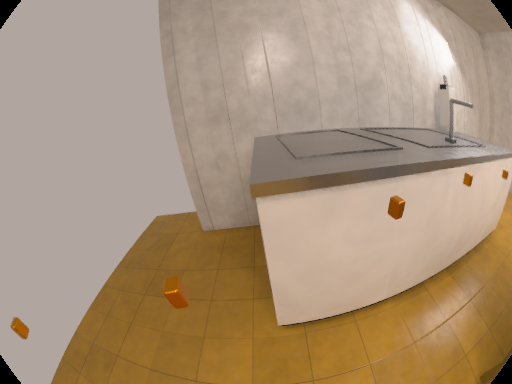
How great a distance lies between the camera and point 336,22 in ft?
3.462

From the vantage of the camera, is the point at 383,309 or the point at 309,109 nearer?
the point at 383,309

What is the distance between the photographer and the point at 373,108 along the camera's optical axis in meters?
1.389

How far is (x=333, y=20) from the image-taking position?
3.441ft

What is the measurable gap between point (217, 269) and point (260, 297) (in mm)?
460

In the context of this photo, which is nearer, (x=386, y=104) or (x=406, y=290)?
(x=406, y=290)

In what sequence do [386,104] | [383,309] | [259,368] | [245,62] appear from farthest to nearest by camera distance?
[386,104] > [245,62] > [383,309] > [259,368]

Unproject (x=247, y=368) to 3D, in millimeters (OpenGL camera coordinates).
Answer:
(-44, -912, -629)

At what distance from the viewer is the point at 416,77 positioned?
3.871ft

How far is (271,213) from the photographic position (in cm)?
52.0

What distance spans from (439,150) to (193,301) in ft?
5.673

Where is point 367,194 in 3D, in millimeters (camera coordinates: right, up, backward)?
(346, -8, -495)

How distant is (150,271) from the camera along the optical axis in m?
1.391

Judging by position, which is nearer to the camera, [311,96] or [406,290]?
[406,290]

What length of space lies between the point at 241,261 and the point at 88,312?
5.066 ft

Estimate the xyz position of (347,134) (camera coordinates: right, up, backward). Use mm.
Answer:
(600, 377, -1054)

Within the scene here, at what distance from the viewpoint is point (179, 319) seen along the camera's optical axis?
3.089ft

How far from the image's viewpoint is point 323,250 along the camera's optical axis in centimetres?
58.1

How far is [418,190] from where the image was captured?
48.8 cm

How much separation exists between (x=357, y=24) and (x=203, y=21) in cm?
146.0

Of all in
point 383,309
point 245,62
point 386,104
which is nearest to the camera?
point 383,309

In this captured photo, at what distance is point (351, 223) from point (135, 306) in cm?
156.2

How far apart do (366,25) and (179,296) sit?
2.270 m
